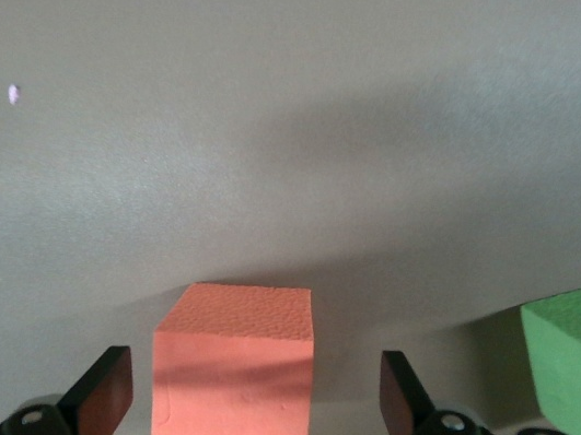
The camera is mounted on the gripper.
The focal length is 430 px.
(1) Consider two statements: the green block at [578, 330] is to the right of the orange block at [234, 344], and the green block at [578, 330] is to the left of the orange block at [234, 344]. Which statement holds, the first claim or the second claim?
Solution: the first claim
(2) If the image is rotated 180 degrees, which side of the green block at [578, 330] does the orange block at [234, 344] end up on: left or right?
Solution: right
